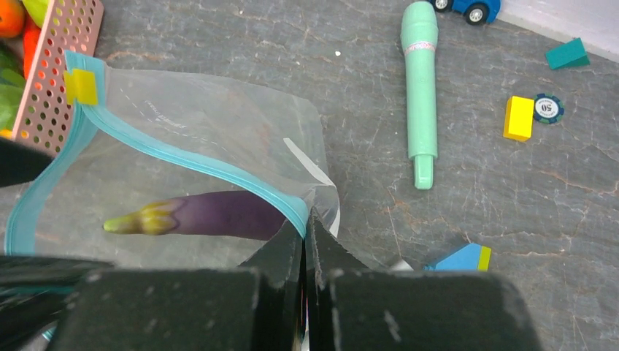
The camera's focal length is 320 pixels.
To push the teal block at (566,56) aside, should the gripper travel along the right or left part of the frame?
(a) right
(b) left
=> a
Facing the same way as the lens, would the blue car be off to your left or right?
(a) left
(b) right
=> b
